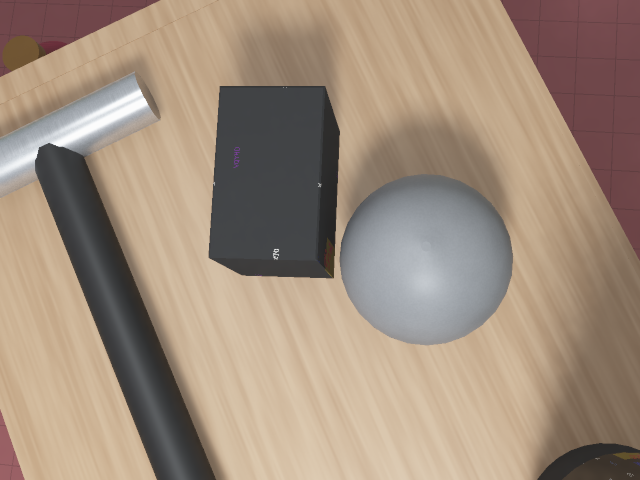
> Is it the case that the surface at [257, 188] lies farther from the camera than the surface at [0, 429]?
No
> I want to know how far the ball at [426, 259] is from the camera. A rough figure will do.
Approximately 31 cm.
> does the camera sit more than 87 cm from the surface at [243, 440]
No
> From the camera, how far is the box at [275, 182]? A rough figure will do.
Close to 33 cm.
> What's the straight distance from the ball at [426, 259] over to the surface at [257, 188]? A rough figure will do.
approx 8 cm
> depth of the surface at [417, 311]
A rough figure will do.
About 31 cm from the camera.
